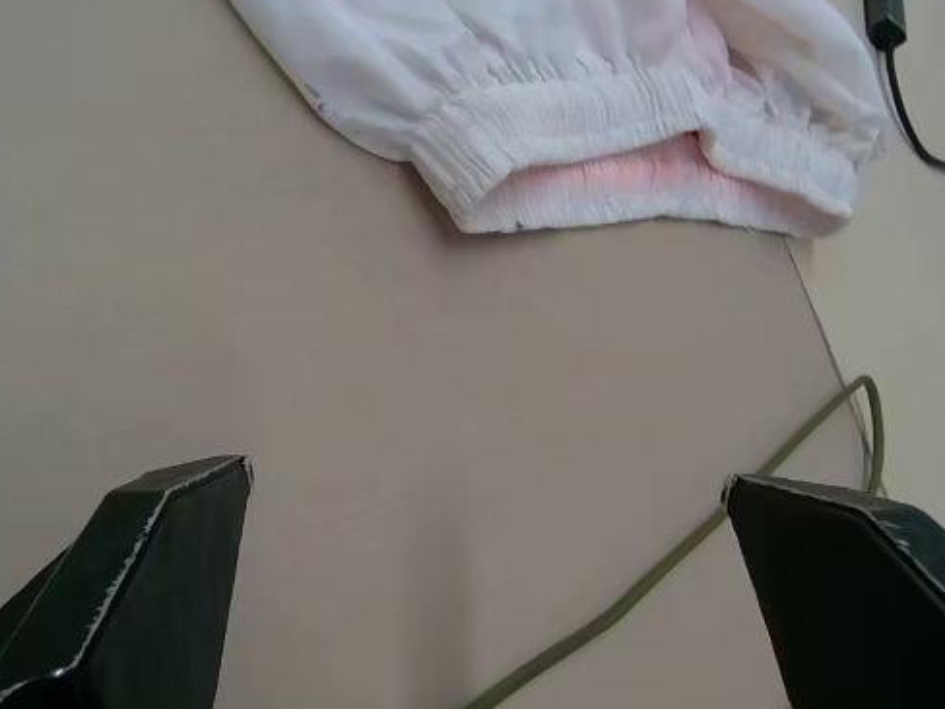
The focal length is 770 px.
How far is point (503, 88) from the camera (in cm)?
21.3
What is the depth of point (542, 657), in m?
0.20
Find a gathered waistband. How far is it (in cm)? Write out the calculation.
Location: (583, 129)
Edges: (633, 217), (634, 69)
Size in the image = √((634 − 633)² + (217 − 69)²) = 148 px
Real size ≈ 4.7 cm
Distance = focal length × real size / size in the image = 770 × 4.7 / 148 = 24.5 cm
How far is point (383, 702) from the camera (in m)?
0.17
